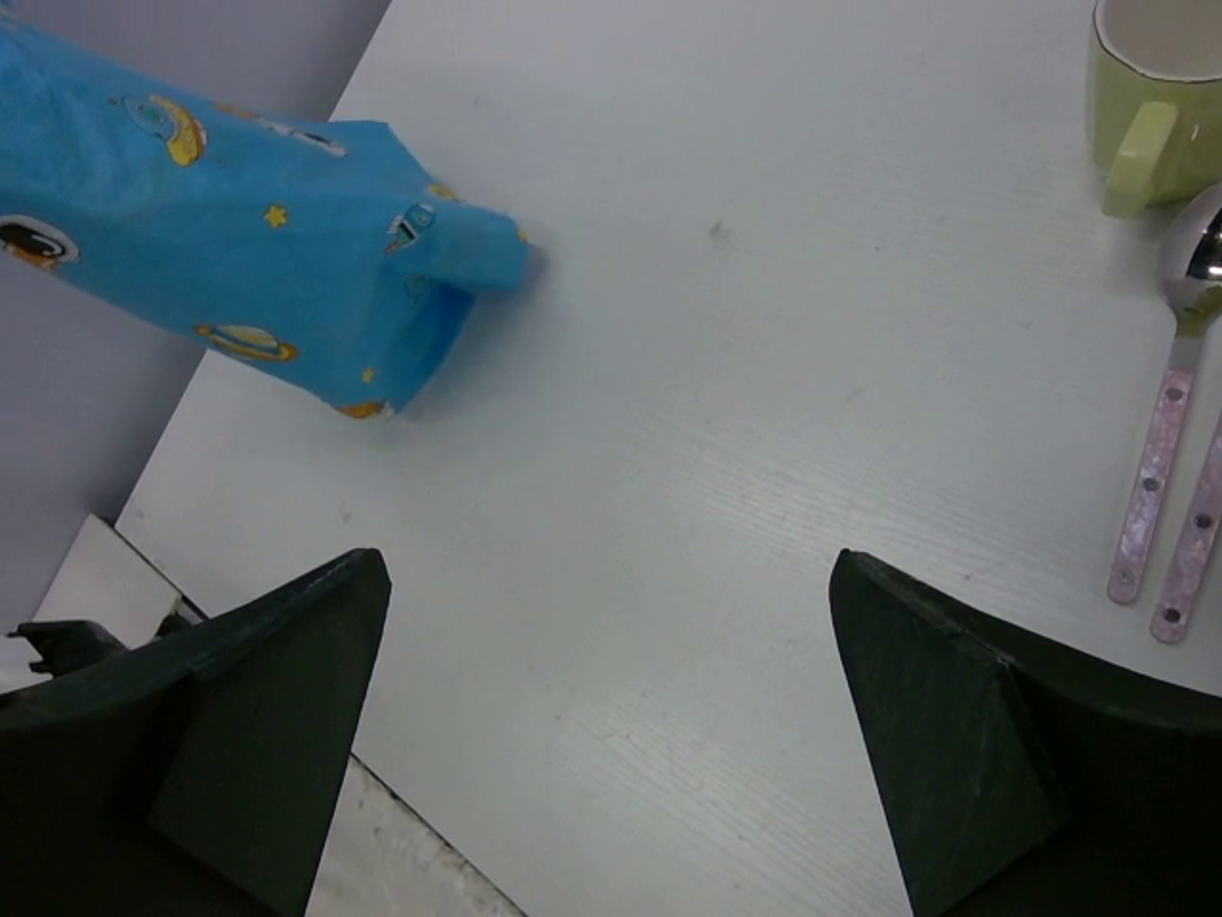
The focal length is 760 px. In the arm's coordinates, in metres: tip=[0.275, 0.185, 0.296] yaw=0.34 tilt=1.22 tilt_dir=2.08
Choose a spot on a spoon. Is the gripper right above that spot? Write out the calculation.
Spoon: pixel (1190, 266)
Where the gripper would land: (856, 655)
Error right in the picture ≈ 0.179 m
Error up in the picture ≈ 0.174 m
Picture right, in the arm's axes = (cos(yaw), sin(yaw)) = (cos(0.34), sin(0.34)) = (0.943, 0.333)
Picture up, in the arm's axes = (-sin(yaw), cos(yaw)) = (-0.333, 0.943)
Move = error right × picture right + error up × picture up = 0.179 × (0.943, 0.333) + 0.174 × (-0.333, 0.943) = (0.111, 0.224) m
Goal = tip + move = (0.275, 0.185) + (0.111, 0.224) = (0.386, 0.409) m
Length of the move = √(0.111² + 0.224²) = 0.250 m
Lined up (within 0.02 m)? 0.250 ≥ 0.02, so no
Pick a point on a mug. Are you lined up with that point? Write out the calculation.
Mug: pixel (1156, 48)
Where the gripper would land: (856, 655)
Error right in the picture ≈ 0.164 m
Error up in the picture ≈ 0.233 m
Picture right, in the arm's axes = (cos(yaw), sin(yaw)) = (cos(0.34), sin(0.34)) = (0.943, 0.333)
Picture up, in the arm's axes = (-sin(yaw), cos(yaw)) = (-0.333, 0.943)
Move = error right × picture right + error up × picture up = 0.164 × (0.943, 0.333) + 0.233 × (-0.333, 0.943) = (0.077, 0.274) m
Goal = tip + move = (0.275, 0.185) + (0.077, 0.274) = (0.352, 0.459) m
Length of the move = √(0.077² + 0.274²) = 0.285 m
Lined up (within 0.02 m)? 0.285 ≥ 0.02, so no
